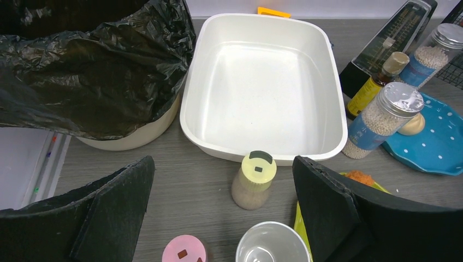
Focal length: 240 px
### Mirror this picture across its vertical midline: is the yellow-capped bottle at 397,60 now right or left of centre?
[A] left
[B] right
[A] left

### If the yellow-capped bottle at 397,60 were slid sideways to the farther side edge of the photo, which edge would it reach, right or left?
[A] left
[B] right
[A] left

